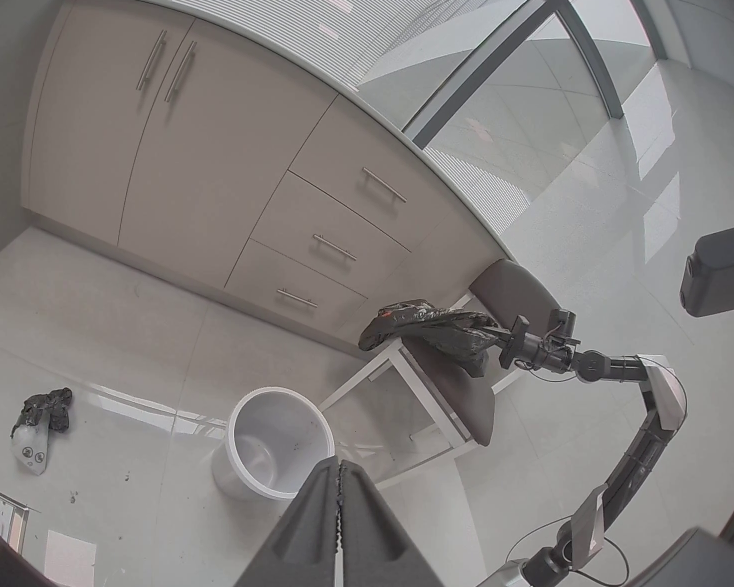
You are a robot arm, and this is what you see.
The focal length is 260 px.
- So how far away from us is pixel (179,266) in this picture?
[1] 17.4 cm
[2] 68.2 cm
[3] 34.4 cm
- [2]
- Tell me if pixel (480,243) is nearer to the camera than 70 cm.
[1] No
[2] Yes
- [1]
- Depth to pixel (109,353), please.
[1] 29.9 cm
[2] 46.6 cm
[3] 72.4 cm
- [2]
